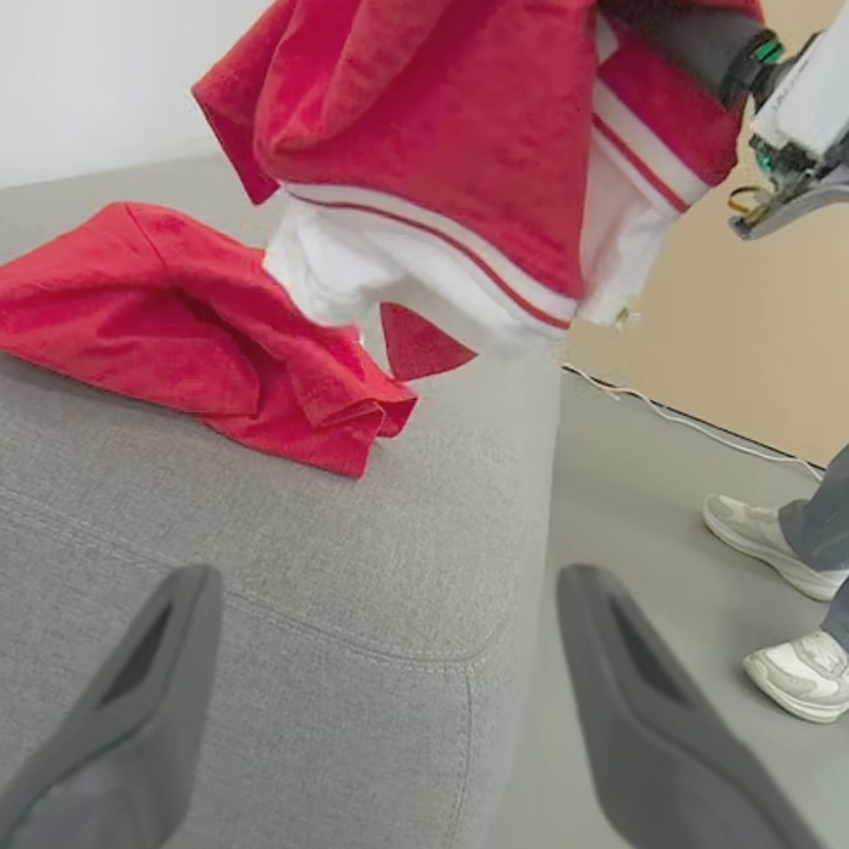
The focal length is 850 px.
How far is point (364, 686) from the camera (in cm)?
38.9
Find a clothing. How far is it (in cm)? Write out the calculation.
Position in the image: (140, 305)
Edges: (21, 255), (412, 406)
Apparent size = √((412 − 21)² + (406 − 255)²) = 419 px
Real size ≈ 20.6 cm
Distance from the camera = focal length × real size / apparent size = 850 × 20.6 / 419 = 41.8 cm
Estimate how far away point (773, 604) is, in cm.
122.2
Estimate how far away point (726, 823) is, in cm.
7.3
